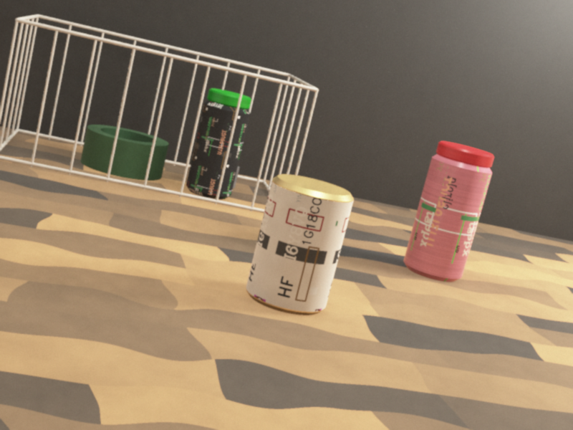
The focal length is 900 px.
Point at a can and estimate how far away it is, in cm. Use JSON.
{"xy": [299, 244], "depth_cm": 76.4}
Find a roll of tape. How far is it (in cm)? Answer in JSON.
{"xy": [124, 153], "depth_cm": 117.3}
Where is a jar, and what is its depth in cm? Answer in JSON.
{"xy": [218, 144], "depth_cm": 116.3}
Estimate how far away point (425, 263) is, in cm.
103.2
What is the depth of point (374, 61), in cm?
142.2
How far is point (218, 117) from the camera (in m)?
1.156
